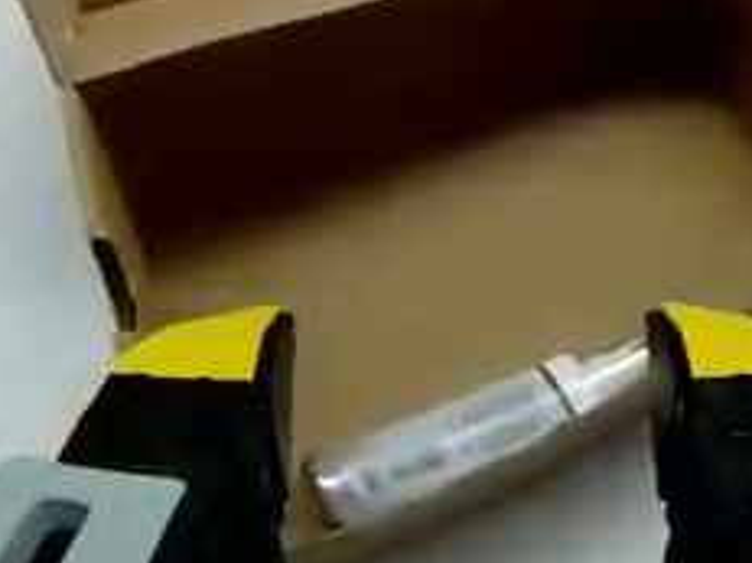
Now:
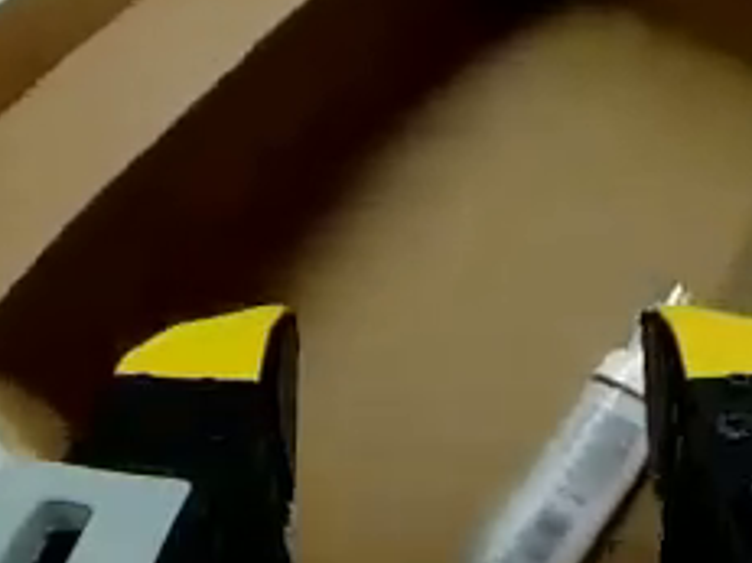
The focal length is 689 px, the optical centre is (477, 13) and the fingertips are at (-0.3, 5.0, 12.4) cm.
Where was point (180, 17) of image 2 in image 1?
out of view
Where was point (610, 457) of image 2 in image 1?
[510, 429]
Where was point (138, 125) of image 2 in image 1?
[273, 13]
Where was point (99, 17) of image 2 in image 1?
out of view
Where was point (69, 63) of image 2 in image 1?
out of view
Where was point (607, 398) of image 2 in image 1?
[540, 387]
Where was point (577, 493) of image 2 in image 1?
[470, 446]
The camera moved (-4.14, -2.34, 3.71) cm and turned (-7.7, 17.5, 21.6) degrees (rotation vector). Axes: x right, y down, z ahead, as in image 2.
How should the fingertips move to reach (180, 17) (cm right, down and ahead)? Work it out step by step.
Same point in image 1: out of view, so can't triangulate
Estimated depth ≈ 24.0 cm
Right of the camera ≈ -11.1 cm
Down from the camera ≈ 0.2 cm
From the fingertips = (right, down, depth) - fingertips = (-11.1, 0.2, 24.0) - (-0.3, 5.0, 12.4) = (-10.8, -4.8, 11.6) cm
Between the fingers? no
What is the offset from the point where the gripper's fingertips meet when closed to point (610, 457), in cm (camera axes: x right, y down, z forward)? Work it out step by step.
Same point in image 1: (510, 429)
Lens distortion: large, but it mostly cancels out here
With the camera's turn undone = (510, 429) rotated by (7.7, -17.5, -21.6) degrees = (432, 313)
Disparity in x = 432 - 610 = -178 px
Pixels from centre = 432 - 477 = -45 px
Depth = (focal length · move right - pixels from centre · move ahead) / disparity = (689 · (-4.14) - (-45) · 3.71) / (-178) = (-2852.46 - (-166.95)) / (-178) = -2685.51 / (-178) = 15.1 cm
Right of the camera ≈ 3.5 cm
Down from the camera ≈ 11.7 cm
From the fingertips = (right, down, depth) - fingertips = (3.5, 11.7, 15.1) - (-0.3, 5.0, 12.4) = (3.8, 6.7, 2.7) cm
Between the fingers? no
